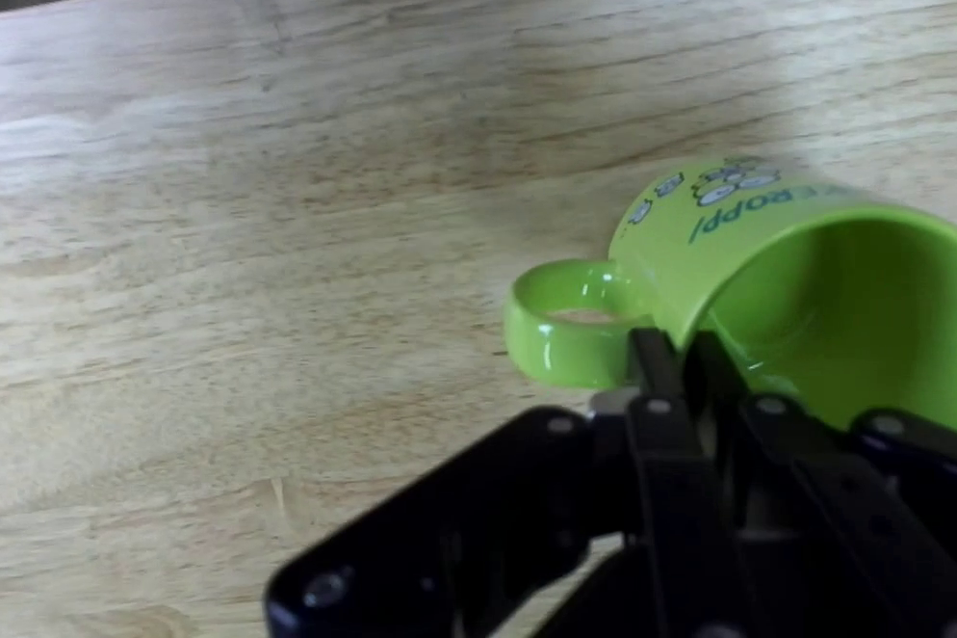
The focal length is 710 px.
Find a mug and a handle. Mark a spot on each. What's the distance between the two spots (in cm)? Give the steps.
Mug: pixel (848, 292), depth ≈ 23.3 cm
Handle: pixel (570, 352), depth ≈ 17.6 cm
Offset across the image ≈ 9.4 cm
Depth offset = 23.3 - 17.6 = 5.7 cm
Distance = √(offset across the image² + depth offset²) = √(9.4² + 5.7²) = 11.0 cm
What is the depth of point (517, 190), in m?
0.26
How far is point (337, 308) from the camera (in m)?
0.27
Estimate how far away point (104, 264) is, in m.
0.27
